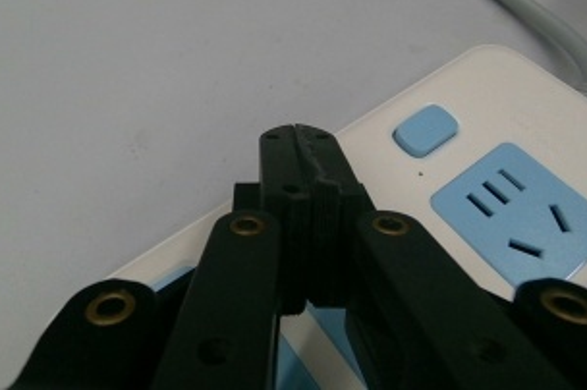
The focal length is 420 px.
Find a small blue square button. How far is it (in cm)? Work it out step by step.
Pixel: (427, 128)
Endpoints: (414, 114), (437, 147)
Size in the image = sqrt((437 - 414)**2 + (147 - 114)**2) = 40 px
Actual size ~ 1.2 cm
Depth = focal length * actual size / size in the image = 420 * 1.2 / 40 = 12.6 cm
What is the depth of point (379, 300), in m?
0.06
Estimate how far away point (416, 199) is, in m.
0.11
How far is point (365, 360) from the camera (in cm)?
7.2
